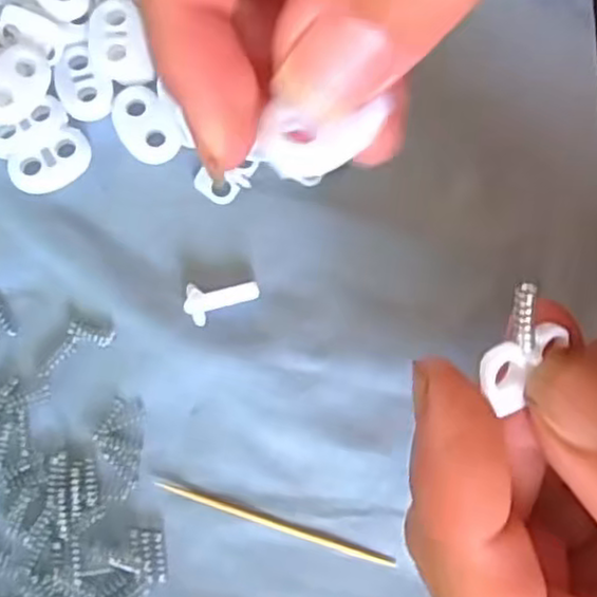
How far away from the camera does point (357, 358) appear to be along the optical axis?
0.195 m

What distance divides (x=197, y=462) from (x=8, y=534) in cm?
4.9

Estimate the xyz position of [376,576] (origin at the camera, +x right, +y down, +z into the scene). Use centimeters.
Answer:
(1.8, 6.7, 19.0)

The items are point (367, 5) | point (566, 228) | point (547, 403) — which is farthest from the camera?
point (566, 228)

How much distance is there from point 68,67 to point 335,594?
15.1cm

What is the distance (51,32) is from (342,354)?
0.115 m

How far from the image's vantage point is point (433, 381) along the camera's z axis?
0.382 feet

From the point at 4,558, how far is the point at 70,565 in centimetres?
1.6

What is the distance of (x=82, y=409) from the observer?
0.187 m

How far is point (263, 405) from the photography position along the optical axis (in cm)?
19.0

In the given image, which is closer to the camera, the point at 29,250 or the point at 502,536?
the point at 502,536

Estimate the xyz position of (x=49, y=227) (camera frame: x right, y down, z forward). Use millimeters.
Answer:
(-66, -19, 190)

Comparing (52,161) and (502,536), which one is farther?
(52,161)

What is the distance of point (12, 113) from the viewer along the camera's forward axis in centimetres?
18.3

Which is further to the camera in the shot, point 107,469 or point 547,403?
point 107,469

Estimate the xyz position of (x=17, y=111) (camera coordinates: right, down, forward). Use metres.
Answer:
(-0.073, -0.049, 0.183)

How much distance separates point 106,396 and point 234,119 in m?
0.101

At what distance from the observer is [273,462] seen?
190 millimetres

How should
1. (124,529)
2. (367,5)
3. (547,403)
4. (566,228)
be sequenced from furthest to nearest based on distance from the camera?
1. (566,228)
2. (124,529)
3. (547,403)
4. (367,5)

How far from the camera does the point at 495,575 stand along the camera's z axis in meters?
0.113

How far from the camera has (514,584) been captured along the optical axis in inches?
4.46

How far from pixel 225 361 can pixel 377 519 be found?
0.054 m

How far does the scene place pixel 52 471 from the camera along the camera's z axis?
0.182 m
